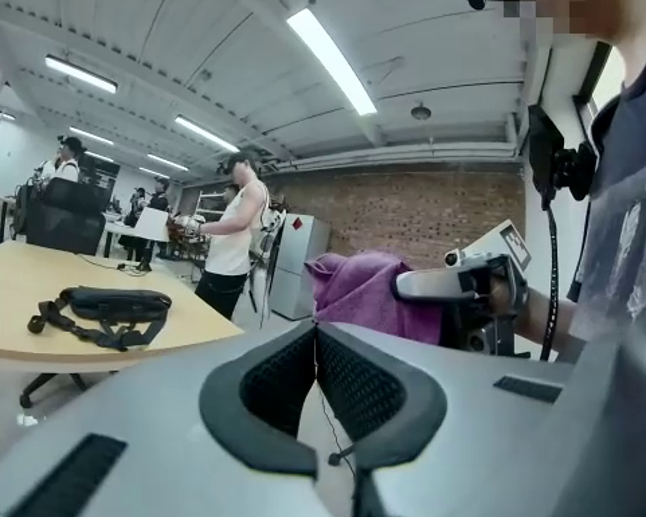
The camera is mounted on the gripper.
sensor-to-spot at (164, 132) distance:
3.14 m
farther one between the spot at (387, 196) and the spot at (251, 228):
the spot at (387, 196)
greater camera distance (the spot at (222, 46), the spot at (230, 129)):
the spot at (230, 129)
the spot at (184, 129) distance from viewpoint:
3.13 m
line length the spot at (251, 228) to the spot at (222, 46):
2.07 m
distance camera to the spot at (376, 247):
2.88 m
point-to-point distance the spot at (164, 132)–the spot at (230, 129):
1.88 m
